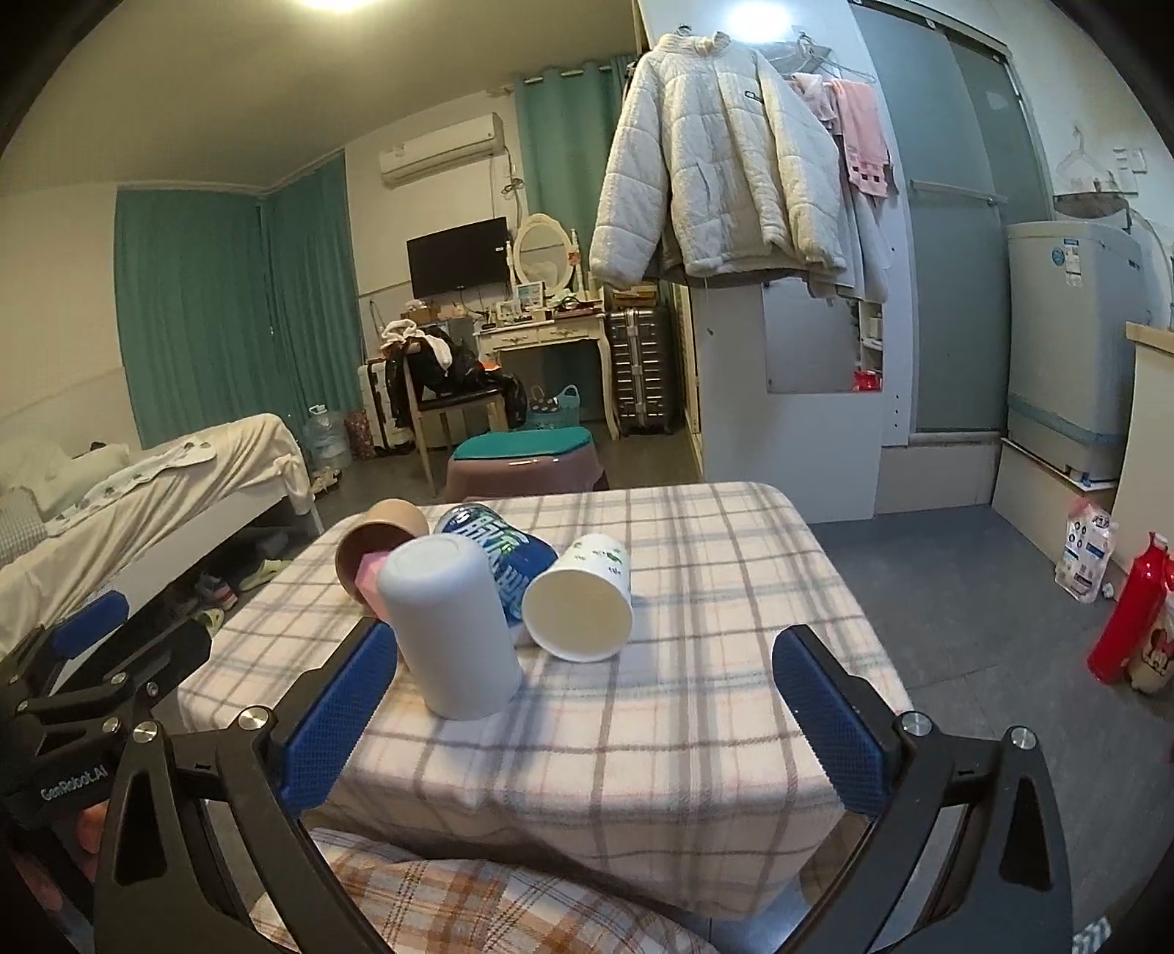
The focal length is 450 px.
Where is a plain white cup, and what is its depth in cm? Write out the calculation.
Location: (577, 607)
Endpoints: (522, 601), (630, 595)
Size in the image = sqrt((630 - 522)**2 + (601 - 595)**2) = 108 px
Physical size ~ 7.1 cm
Depth = focal length * physical size / size in the image = 450 * 7.1 / 108 = 29.6 cm
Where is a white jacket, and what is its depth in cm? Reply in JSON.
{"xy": [715, 130], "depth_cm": 84.8}
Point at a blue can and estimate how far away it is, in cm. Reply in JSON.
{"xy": [515, 555], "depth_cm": 32.2}
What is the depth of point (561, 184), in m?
2.399
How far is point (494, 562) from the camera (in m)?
0.314
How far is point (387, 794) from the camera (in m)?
0.211
